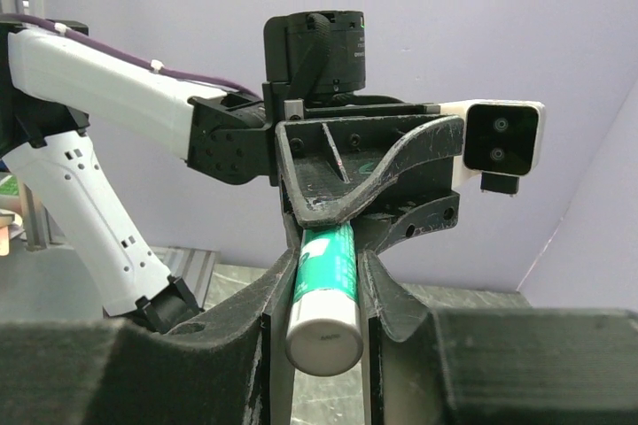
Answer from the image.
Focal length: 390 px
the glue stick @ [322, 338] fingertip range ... 5.6 cm.
